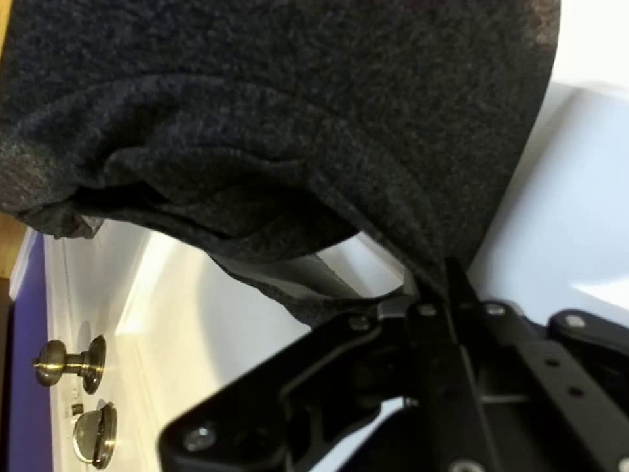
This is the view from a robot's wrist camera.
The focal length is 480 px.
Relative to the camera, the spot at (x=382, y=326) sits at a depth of 126 mm.
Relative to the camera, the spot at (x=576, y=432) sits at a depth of 74 mm.
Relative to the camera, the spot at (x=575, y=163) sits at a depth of 192 mm.
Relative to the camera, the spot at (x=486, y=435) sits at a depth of 74 mm.
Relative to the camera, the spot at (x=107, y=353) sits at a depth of 591 mm.
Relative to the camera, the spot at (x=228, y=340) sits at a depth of 402 mm.
